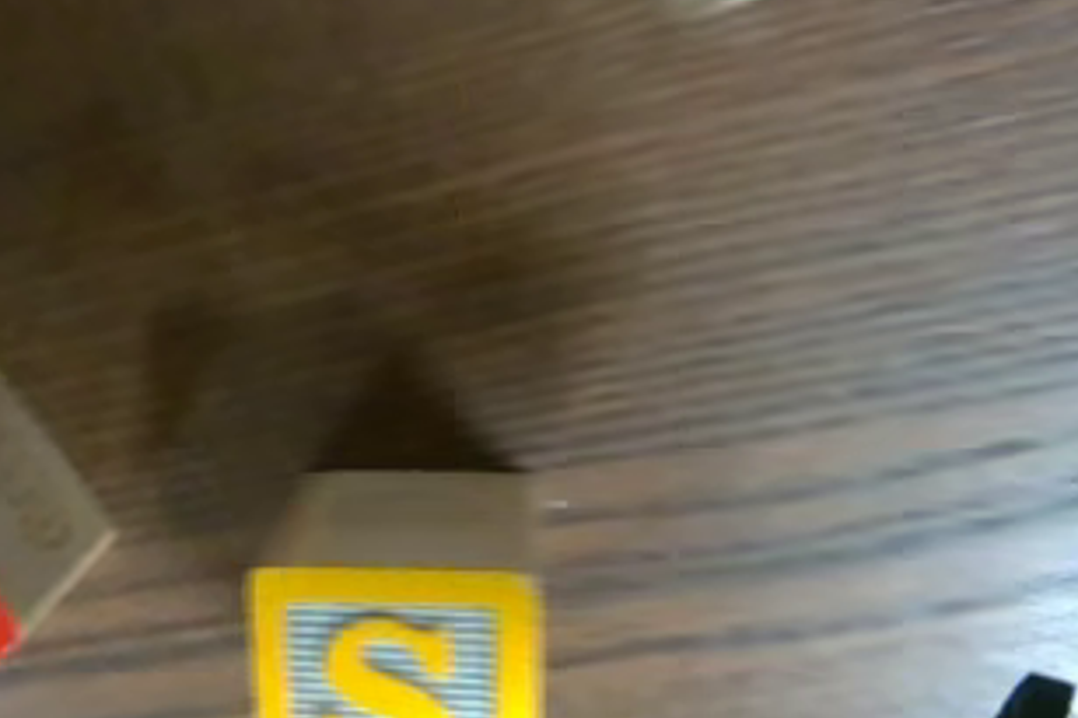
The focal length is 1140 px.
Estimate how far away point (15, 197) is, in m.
0.14
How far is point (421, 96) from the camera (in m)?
0.13
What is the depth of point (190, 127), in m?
0.14
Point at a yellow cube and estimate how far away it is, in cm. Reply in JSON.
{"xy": [397, 593], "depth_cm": 11.9}
